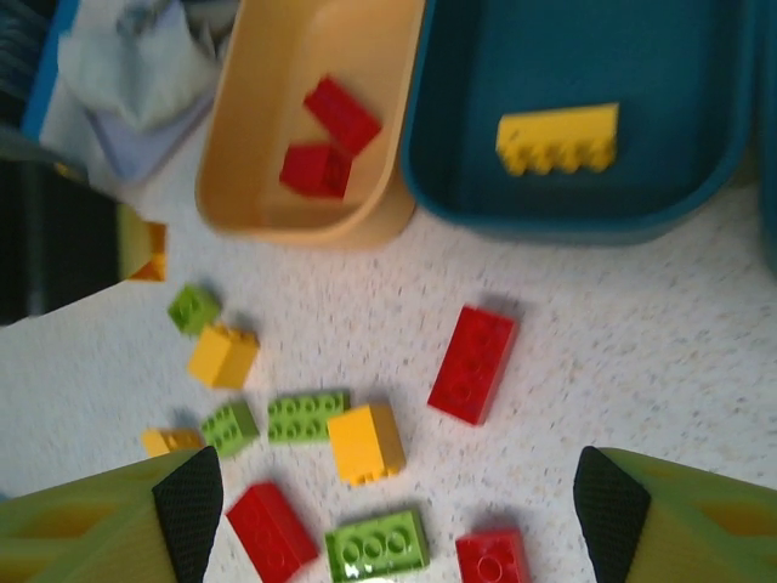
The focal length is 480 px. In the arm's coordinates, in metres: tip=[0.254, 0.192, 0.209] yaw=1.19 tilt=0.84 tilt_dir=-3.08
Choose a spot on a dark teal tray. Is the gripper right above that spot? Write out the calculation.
Dark teal tray: pixel (680, 73)
Spot straight below the gripper: (549, 445)
Gap right in the picture: about 0.096 m
Gap up in the picture: about 0.207 m
Picture right, in the arm's axes = (cos(yaw), sin(yaw)) = (cos(1.19), sin(1.19)) = (0.372, 0.928)
Picture up, in the arm's axes = (-sin(yaw), cos(yaw)) = (-0.928, 0.372)
Move = gap right * picture right + gap up * picture up = 0.096 * (0.372, 0.928) + 0.207 * (-0.928, 0.372) = (-0.156, 0.166) m
Goal = tip + move = (0.254, 0.192) + (-0.156, 0.166) = (0.098, 0.358) m
Distance to move = sqrt((-0.156)^2 + 0.166^2) = 0.228 m
Lined up (within 0.02 m)? 0.228 >= 0.02, so no
